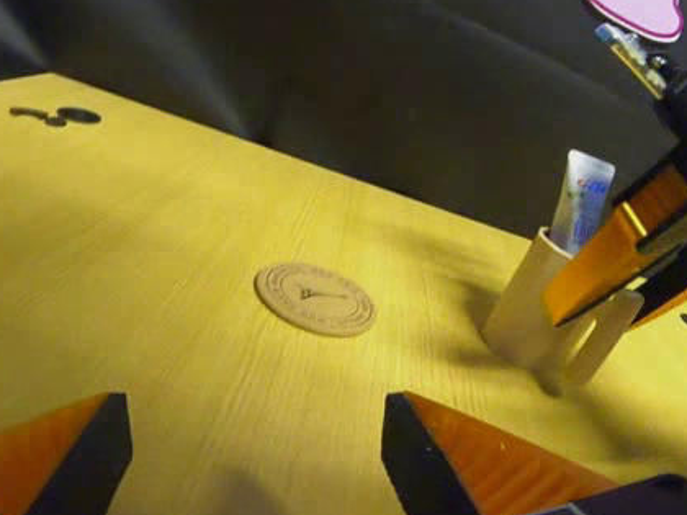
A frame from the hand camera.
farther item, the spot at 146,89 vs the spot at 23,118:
spot at 146,89
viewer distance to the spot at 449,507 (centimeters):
10.6
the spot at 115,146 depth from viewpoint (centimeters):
47.6
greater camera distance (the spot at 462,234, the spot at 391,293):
spot at 462,234
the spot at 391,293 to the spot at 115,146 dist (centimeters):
31.4
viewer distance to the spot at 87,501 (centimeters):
10.5
